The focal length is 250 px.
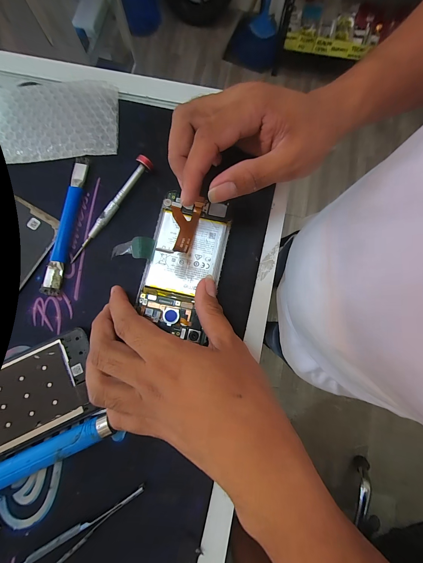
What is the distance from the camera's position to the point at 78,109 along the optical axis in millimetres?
252

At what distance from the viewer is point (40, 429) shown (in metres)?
0.20

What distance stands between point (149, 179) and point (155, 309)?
0.430 ft

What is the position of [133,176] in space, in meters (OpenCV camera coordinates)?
(-0.075, -0.102, 0.240)

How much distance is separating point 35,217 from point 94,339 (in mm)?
150

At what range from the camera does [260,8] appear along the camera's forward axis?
148.7cm

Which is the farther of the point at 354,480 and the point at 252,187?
the point at 354,480

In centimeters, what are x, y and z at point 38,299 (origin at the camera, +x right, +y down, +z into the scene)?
(-16.2, 1.7, 23.1)

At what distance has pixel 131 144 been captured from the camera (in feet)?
0.85

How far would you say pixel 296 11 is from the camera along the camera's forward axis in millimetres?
1334

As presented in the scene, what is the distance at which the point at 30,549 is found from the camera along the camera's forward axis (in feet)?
0.64

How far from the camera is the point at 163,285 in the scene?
225 mm

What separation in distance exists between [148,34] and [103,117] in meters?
2.07

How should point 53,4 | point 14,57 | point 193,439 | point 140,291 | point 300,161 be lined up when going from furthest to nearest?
point 53,4 > point 14,57 > point 140,291 > point 300,161 > point 193,439

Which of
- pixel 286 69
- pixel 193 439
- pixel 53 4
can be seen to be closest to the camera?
pixel 193 439

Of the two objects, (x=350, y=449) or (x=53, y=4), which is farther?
(x=350, y=449)

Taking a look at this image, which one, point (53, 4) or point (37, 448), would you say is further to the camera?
point (53, 4)

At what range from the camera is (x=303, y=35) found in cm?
128.6

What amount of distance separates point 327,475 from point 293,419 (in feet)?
0.83

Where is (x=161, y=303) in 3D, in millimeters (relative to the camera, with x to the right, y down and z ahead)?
(-45, 20, 224)

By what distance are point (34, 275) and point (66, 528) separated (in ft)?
0.69

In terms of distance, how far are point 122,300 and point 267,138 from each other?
0.17 meters

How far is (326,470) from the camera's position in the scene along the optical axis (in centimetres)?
108.3
